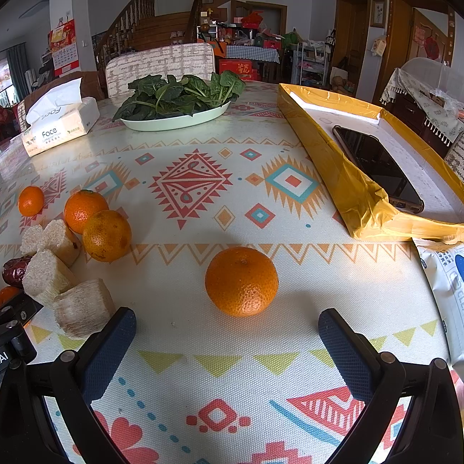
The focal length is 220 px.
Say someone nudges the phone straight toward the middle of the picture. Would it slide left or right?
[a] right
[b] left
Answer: [b]
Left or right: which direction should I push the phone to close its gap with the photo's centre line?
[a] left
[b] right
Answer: [a]
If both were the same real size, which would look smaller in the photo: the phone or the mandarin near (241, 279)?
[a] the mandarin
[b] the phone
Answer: [b]
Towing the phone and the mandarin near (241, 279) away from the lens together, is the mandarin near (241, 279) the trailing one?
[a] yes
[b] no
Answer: [a]
